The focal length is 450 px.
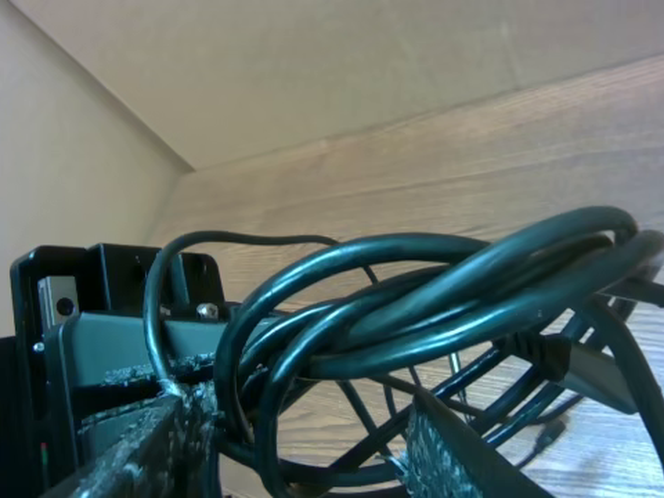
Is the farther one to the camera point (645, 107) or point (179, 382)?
point (645, 107)

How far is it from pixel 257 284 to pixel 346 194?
0.751ft

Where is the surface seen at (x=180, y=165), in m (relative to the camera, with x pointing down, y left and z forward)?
(-0.231, 0.418, 1.217)

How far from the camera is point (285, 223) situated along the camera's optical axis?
2.834 ft

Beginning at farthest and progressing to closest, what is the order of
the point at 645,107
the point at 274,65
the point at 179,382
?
1. the point at 274,65
2. the point at 645,107
3. the point at 179,382

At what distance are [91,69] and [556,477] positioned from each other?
1136 mm

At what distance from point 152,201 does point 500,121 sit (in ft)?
2.857

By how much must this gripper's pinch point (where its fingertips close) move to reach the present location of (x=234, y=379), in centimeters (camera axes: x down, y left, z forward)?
(-0.3, 1.9, 1.1)

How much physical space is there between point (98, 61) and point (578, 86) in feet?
3.086

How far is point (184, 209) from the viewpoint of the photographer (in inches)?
44.00

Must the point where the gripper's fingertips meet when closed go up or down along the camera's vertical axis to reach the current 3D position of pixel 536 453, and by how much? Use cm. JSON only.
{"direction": "down", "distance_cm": 16.7}

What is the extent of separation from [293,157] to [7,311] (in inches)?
26.69

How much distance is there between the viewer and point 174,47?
85.9 centimetres

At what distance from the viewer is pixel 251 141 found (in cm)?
103.7

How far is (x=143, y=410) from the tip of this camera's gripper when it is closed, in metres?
0.049

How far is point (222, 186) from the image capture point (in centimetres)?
107.7

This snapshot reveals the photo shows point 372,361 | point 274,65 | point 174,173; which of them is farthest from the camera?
point 174,173

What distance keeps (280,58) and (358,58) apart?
5.86 inches

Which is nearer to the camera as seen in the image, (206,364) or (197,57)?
(206,364)

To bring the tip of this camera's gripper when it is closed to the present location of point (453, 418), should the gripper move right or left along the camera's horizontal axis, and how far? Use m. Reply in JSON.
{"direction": "right", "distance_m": 0.025}

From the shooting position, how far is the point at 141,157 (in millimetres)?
1149

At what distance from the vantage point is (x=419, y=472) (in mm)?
86

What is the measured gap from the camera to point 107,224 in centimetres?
106.8

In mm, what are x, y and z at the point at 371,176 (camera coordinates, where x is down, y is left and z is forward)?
(-129, -69, 804)

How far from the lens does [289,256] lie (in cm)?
80.6

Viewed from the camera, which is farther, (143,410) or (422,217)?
(422,217)

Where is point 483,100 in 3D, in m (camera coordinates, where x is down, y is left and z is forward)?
(-0.248, -0.252, 0.757)
